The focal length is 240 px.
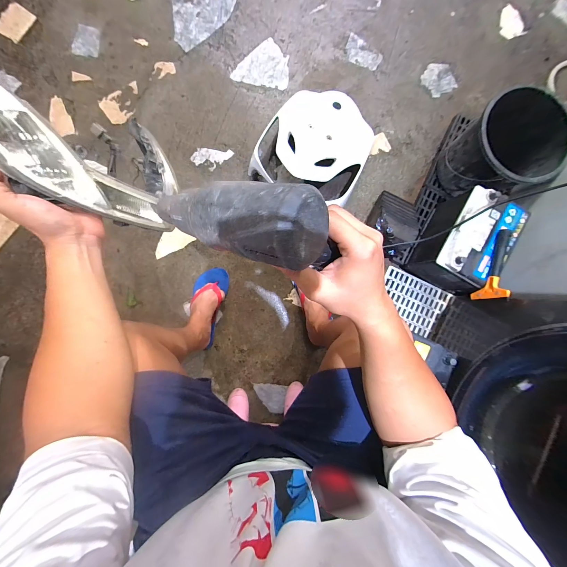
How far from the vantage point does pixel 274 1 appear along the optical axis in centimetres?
84.9

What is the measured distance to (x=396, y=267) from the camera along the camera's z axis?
85.9 cm

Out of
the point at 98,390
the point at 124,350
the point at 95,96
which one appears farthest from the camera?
the point at 95,96

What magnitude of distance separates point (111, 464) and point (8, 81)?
1246 mm

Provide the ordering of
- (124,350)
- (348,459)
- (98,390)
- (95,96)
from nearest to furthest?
(98,390) < (124,350) < (348,459) < (95,96)

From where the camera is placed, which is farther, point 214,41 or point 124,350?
point 214,41

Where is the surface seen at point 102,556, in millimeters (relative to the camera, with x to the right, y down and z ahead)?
(-145, 217, 193)

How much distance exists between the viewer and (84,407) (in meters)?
0.27

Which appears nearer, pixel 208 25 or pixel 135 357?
pixel 135 357

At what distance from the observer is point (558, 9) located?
2.890 ft

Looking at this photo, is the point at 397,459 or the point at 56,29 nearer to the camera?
the point at 397,459

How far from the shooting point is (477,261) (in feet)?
2.19

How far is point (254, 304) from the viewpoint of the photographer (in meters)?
0.86

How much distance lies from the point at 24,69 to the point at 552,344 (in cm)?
165.3

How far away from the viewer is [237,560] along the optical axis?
21.6 centimetres

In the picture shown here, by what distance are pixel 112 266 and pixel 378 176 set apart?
1.00 meters

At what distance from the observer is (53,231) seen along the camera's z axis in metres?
0.30

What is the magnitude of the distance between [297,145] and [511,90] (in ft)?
1.84

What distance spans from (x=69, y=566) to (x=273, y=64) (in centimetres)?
120.4

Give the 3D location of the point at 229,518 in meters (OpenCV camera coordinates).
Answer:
(-0.060, 0.261, 0.268)

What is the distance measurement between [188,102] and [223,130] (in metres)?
0.15

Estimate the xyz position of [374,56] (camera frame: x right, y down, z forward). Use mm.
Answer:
(328, -818, 868)

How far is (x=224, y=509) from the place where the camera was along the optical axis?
0.916 ft
